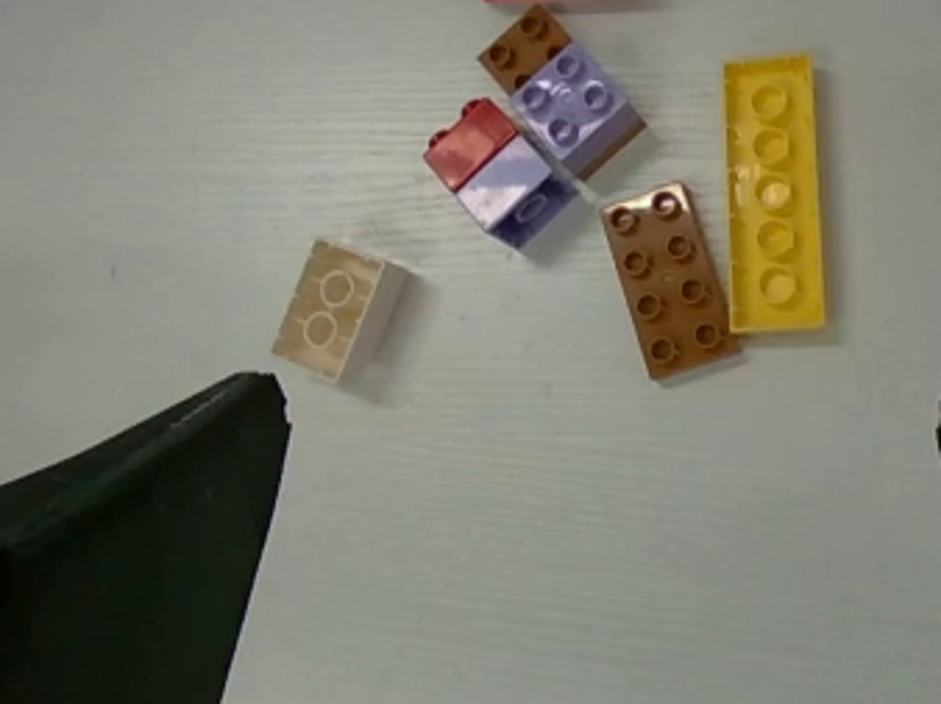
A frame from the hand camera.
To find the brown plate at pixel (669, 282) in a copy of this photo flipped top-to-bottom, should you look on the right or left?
Right
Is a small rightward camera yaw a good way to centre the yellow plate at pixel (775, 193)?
Yes
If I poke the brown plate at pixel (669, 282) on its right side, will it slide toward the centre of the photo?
Yes
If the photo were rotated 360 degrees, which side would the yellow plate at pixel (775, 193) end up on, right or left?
Right
